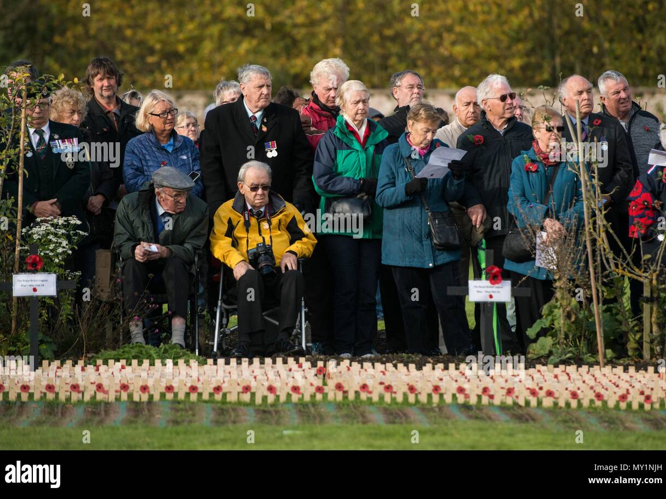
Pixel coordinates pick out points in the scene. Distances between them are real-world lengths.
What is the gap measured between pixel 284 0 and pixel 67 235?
31.9 metres

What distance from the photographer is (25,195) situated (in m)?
11.6

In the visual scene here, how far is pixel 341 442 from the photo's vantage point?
7969 millimetres

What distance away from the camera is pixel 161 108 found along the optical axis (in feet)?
38.7

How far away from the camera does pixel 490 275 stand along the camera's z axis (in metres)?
9.77

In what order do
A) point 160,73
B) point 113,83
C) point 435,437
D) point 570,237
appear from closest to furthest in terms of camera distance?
point 435,437, point 570,237, point 113,83, point 160,73

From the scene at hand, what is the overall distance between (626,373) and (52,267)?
4.92m

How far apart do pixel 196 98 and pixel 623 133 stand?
22125mm

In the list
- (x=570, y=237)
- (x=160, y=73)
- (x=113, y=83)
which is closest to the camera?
(x=570, y=237)

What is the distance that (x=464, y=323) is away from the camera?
1141 cm

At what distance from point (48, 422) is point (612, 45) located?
30.0 m

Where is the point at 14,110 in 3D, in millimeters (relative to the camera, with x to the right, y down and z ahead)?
(-2742, -1200, 10993)

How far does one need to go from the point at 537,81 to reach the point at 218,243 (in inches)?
1045

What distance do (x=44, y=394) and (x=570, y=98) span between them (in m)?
5.39

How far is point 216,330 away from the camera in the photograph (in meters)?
11.2

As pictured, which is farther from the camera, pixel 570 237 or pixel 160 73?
pixel 160 73

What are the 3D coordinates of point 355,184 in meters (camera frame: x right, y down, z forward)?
(0.20, -0.59, 11.41)

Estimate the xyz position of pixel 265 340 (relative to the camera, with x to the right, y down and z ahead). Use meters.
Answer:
(-0.60, 0.81, 11.39)

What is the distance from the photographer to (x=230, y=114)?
11844mm

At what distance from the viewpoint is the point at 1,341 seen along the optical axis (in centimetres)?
1082

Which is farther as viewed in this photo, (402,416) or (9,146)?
(9,146)

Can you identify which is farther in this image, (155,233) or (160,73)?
(160,73)
